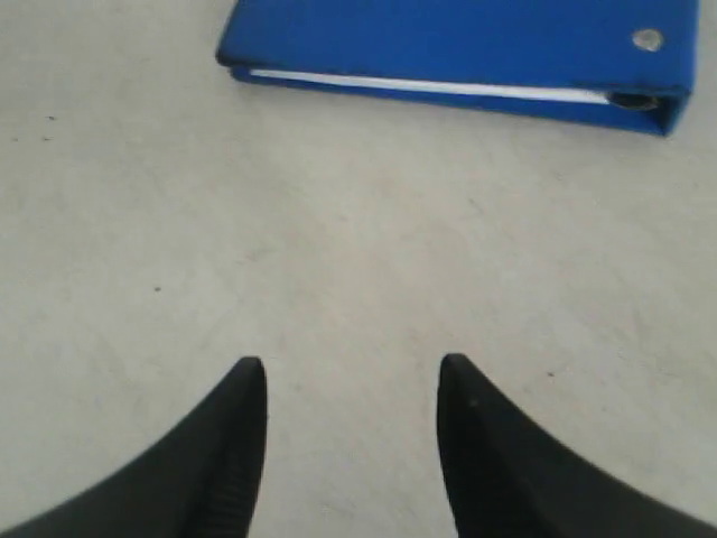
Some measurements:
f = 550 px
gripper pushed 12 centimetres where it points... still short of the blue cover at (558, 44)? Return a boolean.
false
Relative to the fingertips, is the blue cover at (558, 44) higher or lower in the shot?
higher
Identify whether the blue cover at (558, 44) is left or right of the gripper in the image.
right
